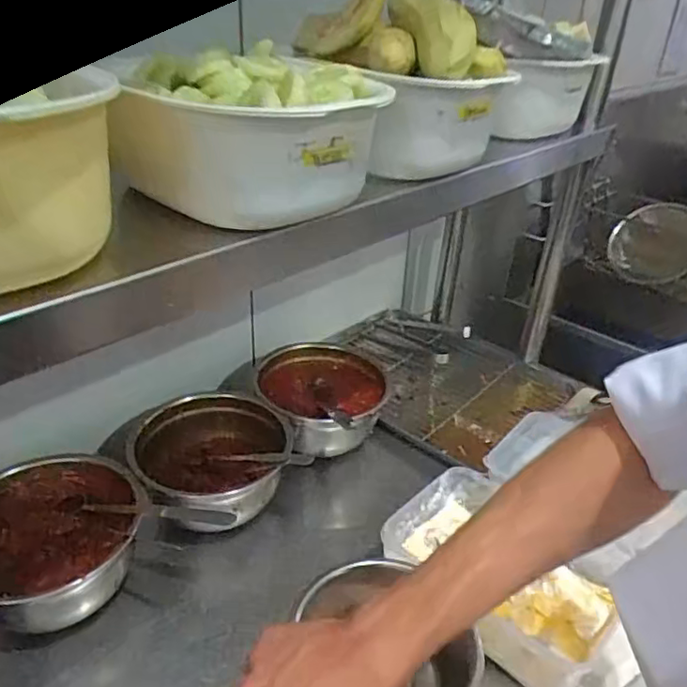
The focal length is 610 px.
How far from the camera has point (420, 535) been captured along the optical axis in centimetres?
74.6

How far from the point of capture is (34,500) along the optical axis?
665 millimetres

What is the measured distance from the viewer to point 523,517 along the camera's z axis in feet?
1.340

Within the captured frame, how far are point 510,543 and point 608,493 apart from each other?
0.073 m

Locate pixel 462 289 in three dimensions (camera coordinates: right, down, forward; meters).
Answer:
(0.245, -0.111, 1.259)

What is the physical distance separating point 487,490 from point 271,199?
475 mm

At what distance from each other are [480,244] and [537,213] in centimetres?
15.8

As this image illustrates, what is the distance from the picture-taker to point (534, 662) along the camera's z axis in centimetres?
57.7

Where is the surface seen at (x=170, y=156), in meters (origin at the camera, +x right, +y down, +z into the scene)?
(-0.117, -0.127, 0.413)

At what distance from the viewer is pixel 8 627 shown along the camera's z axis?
0.591m

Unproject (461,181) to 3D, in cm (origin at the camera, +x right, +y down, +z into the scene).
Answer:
(12.1, -16.7, 62.8)

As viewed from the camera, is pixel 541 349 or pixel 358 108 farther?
pixel 541 349

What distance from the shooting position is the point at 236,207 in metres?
0.433

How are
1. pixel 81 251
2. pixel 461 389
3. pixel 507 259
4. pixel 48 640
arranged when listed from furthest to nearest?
1. pixel 507 259
2. pixel 461 389
3. pixel 48 640
4. pixel 81 251

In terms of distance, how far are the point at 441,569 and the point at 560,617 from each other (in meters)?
0.318

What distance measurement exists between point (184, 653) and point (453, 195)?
0.547 meters

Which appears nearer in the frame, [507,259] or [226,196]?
[226,196]

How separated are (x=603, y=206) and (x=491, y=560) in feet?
3.953

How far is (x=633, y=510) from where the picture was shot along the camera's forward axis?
41.7 centimetres

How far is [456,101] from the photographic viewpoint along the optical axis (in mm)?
528

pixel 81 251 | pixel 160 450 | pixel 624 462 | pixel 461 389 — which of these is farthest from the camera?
pixel 461 389

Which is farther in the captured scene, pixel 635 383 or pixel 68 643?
pixel 68 643

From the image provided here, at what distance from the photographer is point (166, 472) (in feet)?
2.561
